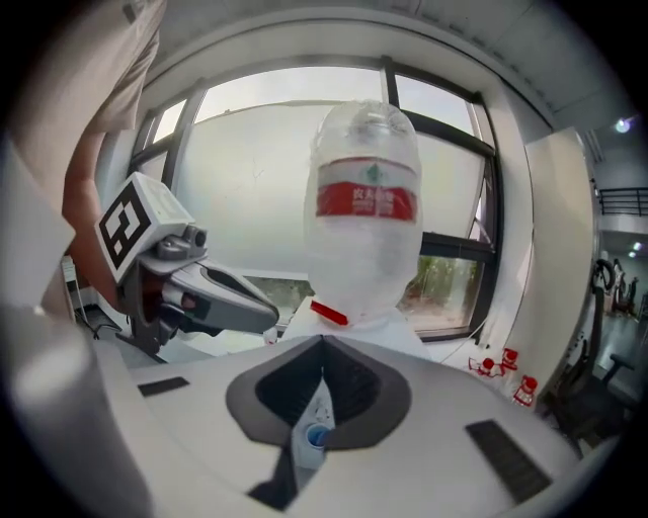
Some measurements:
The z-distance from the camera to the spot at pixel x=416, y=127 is 28.5in.
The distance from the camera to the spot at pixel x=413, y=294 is 41.0in.
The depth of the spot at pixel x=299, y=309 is 15.8in.
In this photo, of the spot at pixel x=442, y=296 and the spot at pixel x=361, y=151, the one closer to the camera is the spot at pixel x=361, y=151.
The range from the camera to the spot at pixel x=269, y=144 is 32.6in.
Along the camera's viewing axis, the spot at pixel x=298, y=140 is 32.1in out.
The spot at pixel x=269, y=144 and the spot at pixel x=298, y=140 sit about 7.5in from each other.
